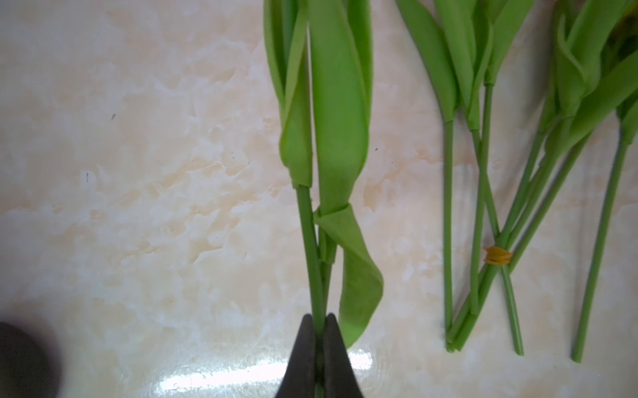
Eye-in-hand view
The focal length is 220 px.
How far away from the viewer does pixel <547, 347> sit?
around 18.4 cm

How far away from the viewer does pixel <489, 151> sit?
around 18.2 cm

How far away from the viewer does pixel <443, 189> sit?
around 18.1 cm

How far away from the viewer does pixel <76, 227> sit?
around 17.1 cm

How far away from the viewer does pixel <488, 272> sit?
around 16.9 cm

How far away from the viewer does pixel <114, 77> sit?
around 17.4 cm

